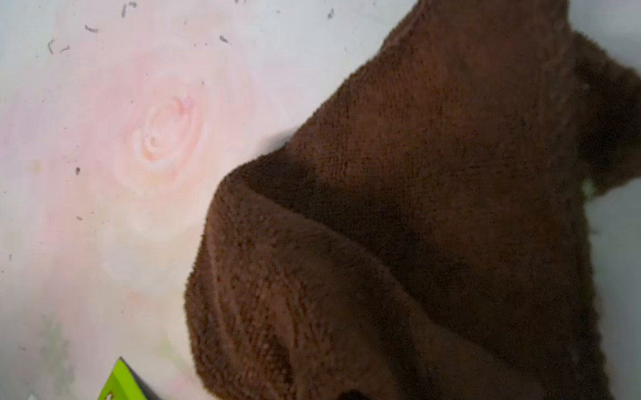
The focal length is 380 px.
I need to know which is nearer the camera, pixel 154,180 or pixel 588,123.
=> Pixel 588,123.
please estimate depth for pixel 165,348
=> About 0.156 metres.
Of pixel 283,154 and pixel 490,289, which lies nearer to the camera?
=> Pixel 490,289.
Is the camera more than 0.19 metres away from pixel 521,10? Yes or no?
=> No.
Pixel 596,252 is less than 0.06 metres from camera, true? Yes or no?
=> No.
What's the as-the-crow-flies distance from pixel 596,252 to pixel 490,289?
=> About 0.027 metres.
